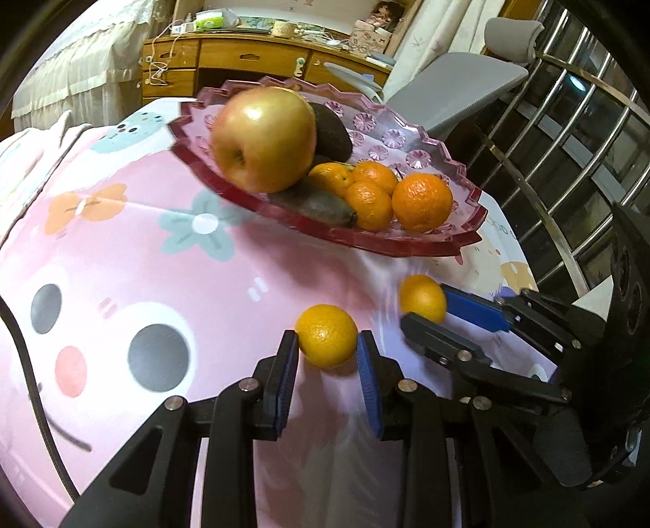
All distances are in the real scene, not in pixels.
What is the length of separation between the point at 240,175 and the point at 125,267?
105mm

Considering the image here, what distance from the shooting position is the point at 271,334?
145mm

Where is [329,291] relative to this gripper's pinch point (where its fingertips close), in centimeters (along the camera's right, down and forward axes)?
(0.4, -2.4, 4.3)

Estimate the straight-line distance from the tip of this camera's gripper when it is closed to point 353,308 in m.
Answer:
0.05

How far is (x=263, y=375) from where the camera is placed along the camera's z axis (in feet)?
0.29

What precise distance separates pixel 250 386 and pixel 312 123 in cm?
13.4

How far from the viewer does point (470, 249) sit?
0.26 metres

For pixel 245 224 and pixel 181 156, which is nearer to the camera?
pixel 181 156

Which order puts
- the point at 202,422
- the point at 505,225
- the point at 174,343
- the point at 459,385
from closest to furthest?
1. the point at 202,422
2. the point at 459,385
3. the point at 174,343
4. the point at 505,225

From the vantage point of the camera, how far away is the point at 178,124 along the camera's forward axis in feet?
0.41

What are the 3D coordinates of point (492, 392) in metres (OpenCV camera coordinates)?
(0.074, 0.052, 0.083)

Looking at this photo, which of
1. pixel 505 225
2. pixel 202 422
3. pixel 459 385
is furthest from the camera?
pixel 505 225

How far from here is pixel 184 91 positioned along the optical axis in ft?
2.62

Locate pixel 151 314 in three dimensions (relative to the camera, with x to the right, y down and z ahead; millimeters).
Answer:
(-106, 24, 126)

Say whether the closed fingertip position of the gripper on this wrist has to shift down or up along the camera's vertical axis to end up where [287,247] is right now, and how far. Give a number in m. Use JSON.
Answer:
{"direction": "up", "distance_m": 0.056}

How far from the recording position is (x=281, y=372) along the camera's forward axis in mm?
88

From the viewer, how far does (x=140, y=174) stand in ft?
0.59

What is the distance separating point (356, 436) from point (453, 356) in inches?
2.85

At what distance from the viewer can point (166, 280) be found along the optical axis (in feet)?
0.46

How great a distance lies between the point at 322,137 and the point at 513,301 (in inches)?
8.41

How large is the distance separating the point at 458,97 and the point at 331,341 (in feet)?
1.90

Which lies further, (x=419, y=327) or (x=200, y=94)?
(x=200, y=94)

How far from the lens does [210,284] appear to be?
5.91 inches

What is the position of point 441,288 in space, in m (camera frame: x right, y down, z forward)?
(0.078, 0.009, 0.153)

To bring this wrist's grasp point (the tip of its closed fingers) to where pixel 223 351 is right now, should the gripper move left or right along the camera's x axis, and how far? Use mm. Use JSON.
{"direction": "left", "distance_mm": 57}

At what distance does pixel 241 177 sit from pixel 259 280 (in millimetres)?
68

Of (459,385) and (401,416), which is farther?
(459,385)
